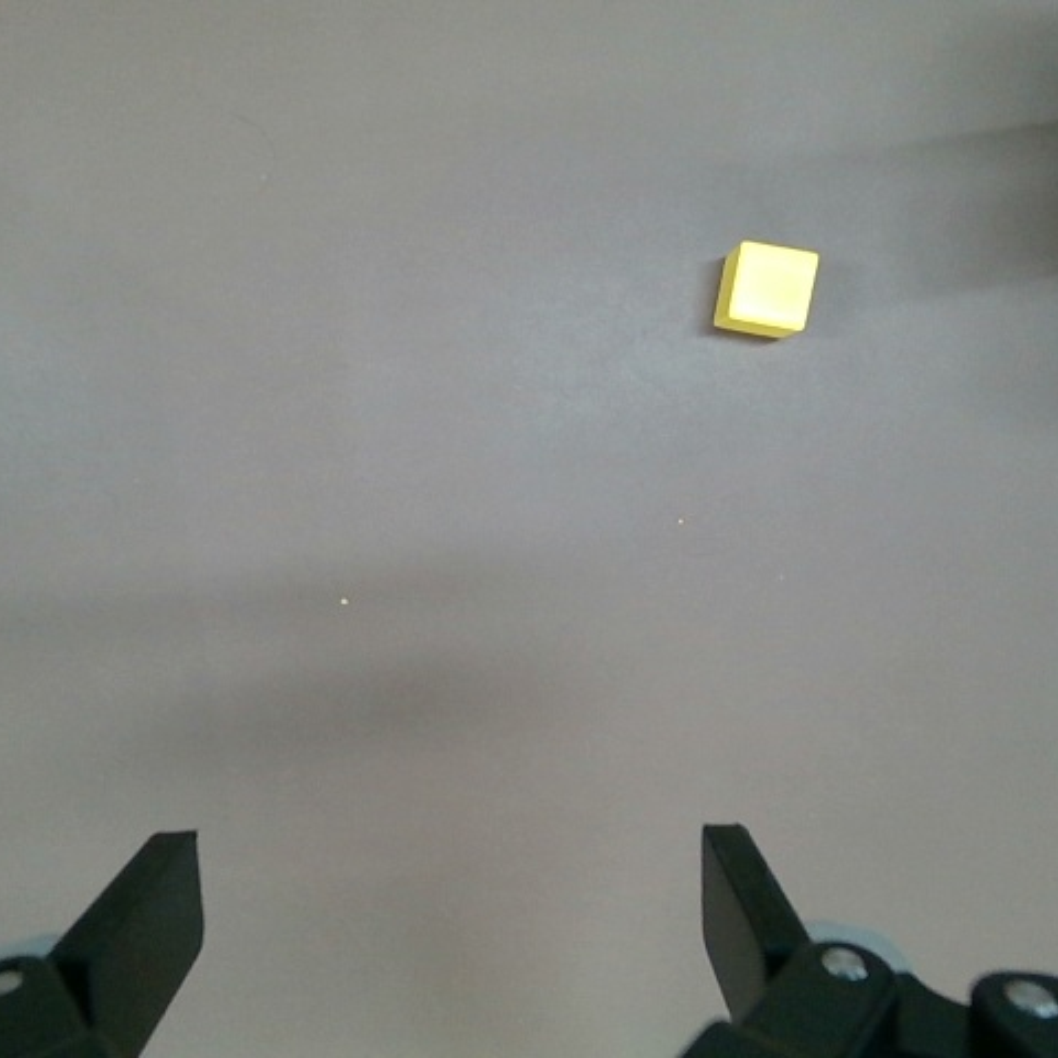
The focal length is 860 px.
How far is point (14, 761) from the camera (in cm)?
63.6
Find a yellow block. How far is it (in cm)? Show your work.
Location: (763, 296)
Edges: (721, 281), (810, 298)
Span in pixels = √((810 - 721)² + (298 - 281)²) = 91 px
True span ≈ 5.6 cm
Distance = focal length · true span / span in pixels = 860 · 5.6 / 91 = 52.9 cm
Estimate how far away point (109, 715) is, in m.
0.628
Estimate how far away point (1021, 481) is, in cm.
58.4
